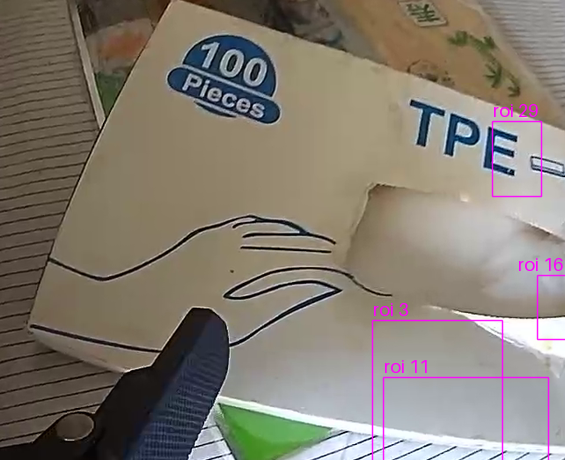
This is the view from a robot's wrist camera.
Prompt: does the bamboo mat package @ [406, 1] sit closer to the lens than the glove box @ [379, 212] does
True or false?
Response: false

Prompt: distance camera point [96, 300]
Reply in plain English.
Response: 151 mm, roughly.

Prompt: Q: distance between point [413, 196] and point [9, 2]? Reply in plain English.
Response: Roughly 213 mm in a straight line.

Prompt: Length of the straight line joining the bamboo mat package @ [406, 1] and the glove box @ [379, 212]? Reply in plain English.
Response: I'd say 144 mm.

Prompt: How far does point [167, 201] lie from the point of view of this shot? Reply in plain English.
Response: It's about 167 mm away.

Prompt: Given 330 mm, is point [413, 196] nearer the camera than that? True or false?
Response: true

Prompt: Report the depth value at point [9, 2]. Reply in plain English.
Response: 229 mm, roughly.

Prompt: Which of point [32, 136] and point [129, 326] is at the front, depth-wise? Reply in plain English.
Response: Point [129, 326] is the nearer one.

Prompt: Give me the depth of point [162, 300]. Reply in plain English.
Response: Around 156 mm.

